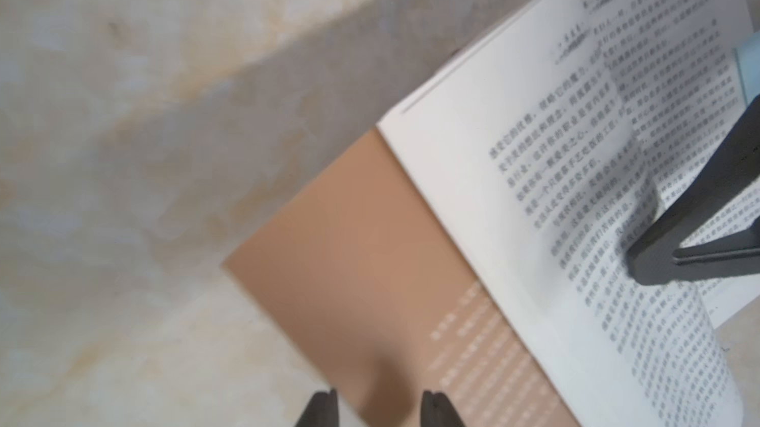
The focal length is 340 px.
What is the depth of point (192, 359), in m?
0.152
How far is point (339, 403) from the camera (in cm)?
16.9
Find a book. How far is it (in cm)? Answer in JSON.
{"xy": [437, 272], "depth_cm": 10.0}
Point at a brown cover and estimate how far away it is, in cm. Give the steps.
Pixel: (400, 333)
Endpoints: (356, 408), (498, 310)
Size in pixels = √((498 − 356)² + (408 − 310)²) = 173 px
Actual size ≈ 5.1 cm
Depth = focal length × actual size / size in pixels = 340 × 5.1 / 173 = 10.0 cm
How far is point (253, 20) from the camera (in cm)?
13.5
